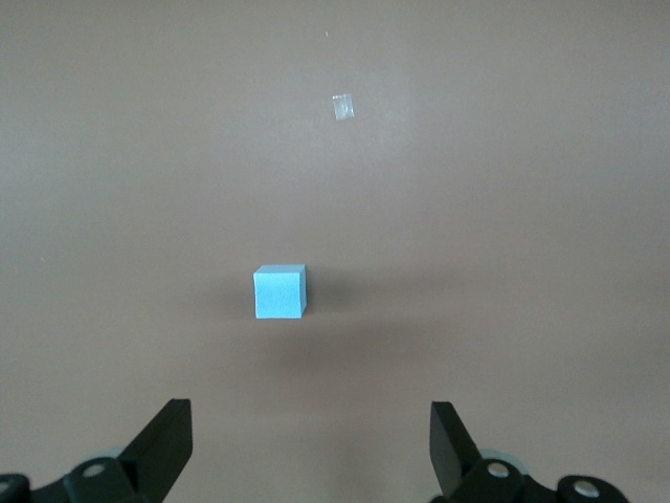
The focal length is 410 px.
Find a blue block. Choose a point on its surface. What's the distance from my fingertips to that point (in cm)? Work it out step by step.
Where the fingertips would meet: pixel (312, 409), depth: about 16.4 cm
Blue block: pixel (280, 285), depth: about 52.9 cm
Forward = object depth - fingertip depth = 52.9 - 16.4 = 36.5 cm
Right of the fingertips: about -6.5 cm
Down from the fingertips: about -2.4 cm
Total distance = sqrt(forward^2 + right^2 + down^2) = sqrt(36.5^2 + (-6.5)^2 + (-2.4)^2) = 37.2 cm
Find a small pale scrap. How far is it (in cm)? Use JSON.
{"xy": [342, 104], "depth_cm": 53.2}
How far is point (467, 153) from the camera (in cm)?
54.1
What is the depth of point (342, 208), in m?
0.557
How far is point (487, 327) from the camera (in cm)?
58.6
